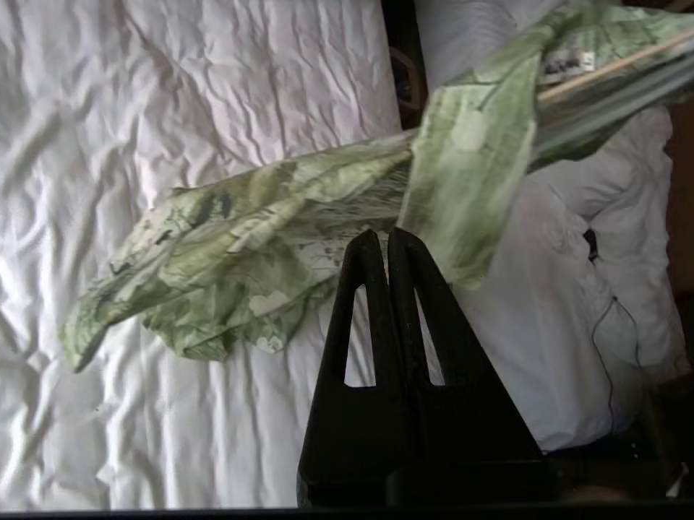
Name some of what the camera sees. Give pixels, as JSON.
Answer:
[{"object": "shirt", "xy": [227, 253]}]

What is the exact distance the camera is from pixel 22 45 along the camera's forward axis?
1.858 ft

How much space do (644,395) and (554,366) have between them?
217mm

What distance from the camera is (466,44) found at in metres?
1.472

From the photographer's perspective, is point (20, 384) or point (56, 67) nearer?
point (20, 384)

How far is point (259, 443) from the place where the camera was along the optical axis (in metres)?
0.620

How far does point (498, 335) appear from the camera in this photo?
1.387m

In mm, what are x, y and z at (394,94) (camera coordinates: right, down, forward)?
(105, -372, 1058)

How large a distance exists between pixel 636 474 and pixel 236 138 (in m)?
1.409

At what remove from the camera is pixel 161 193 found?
0.632 m

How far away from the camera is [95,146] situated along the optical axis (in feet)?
1.931

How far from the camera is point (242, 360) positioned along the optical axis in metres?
0.635

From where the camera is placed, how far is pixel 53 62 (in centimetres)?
58.5

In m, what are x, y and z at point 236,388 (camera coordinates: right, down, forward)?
(-0.148, 0.173, 0.618)

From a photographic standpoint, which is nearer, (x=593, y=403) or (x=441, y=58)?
(x=593, y=403)

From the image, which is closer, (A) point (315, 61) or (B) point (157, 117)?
(B) point (157, 117)

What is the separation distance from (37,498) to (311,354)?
36.9 cm

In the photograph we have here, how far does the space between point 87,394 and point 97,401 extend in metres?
0.013
